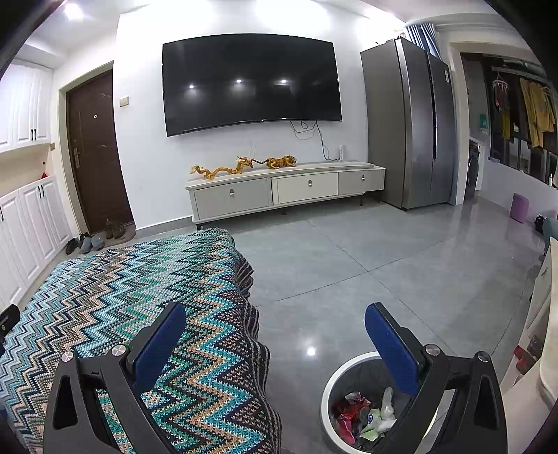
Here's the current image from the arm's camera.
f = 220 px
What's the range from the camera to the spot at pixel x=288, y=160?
Approx. 1.72 m
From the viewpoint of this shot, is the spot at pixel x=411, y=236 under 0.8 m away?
No
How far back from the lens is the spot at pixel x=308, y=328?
Approx. 0.80 m
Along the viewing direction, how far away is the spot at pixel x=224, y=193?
Approx. 1.52 m
